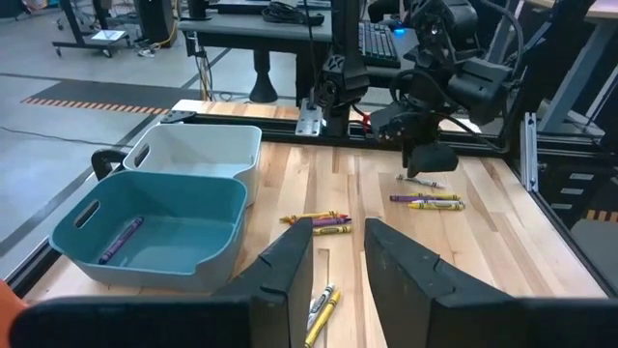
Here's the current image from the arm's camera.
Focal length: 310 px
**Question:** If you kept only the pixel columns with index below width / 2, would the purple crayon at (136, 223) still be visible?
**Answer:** yes

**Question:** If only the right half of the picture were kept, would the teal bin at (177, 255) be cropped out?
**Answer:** yes

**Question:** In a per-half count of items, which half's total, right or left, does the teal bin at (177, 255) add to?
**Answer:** left

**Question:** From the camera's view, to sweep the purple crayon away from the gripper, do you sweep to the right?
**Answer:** no

